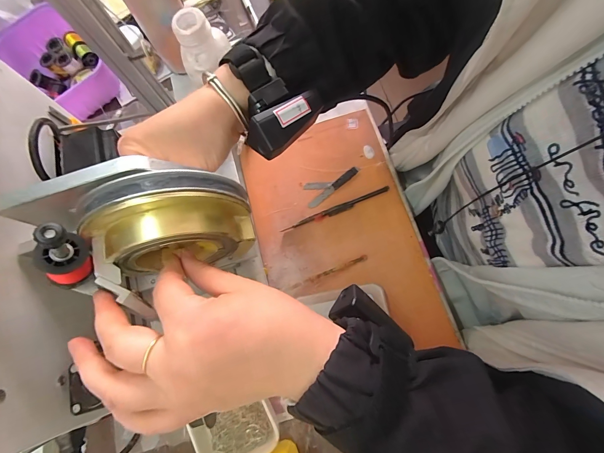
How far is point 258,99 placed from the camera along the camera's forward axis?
24.1 centimetres

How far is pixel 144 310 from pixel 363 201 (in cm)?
27.1

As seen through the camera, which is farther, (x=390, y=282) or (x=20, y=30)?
(x=20, y=30)

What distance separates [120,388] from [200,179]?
0.432 ft

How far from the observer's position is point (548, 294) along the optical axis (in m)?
0.21

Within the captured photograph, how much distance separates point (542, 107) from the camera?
0.650ft

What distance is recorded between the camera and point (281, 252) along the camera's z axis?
1.237ft

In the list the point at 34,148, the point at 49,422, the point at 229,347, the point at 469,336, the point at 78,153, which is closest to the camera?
the point at 229,347

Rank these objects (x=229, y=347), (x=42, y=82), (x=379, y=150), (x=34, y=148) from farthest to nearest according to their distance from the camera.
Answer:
(x=42, y=82) > (x=379, y=150) > (x=34, y=148) > (x=229, y=347)

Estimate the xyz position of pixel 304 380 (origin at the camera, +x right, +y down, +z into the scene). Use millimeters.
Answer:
(1, 94, 185)

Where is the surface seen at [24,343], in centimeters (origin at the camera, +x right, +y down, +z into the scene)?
(-21.1, 8.9, 23.0)

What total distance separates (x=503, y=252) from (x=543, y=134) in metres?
0.09

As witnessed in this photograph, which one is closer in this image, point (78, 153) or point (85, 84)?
point (78, 153)

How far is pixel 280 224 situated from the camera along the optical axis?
386mm

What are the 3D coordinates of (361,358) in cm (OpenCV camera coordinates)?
(3.6, 8.0, 18.2)

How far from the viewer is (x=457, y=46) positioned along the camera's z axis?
0.26 metres

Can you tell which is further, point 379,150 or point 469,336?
point 379,150

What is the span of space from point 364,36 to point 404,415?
28.7 centimetres

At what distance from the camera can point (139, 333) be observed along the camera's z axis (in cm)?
17.5

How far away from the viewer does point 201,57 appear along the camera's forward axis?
0.36 m

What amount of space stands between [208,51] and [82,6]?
0.14m

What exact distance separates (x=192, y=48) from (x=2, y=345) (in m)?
0.33

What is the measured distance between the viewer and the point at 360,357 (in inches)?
7.19
